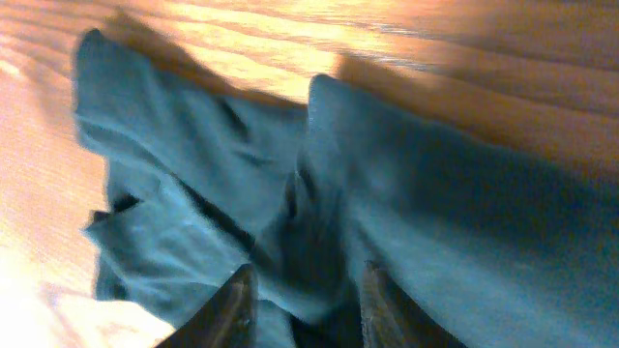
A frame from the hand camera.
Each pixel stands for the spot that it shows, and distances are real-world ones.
how far apart the spot at (60, 238) and the spot at (235, 212)
=> 0.225 meters
how far apart the spot at (14, 76) and the spot at (198, 279)
=> 0.252 meters
how far apart the spot at (592, 107) and the spot at (213, 264)
=> 0.183 meters
Which of the spot at (14, 76) and the spot at (592, 107) is at the front, depth-wise?
=> The spot at (592, 107)
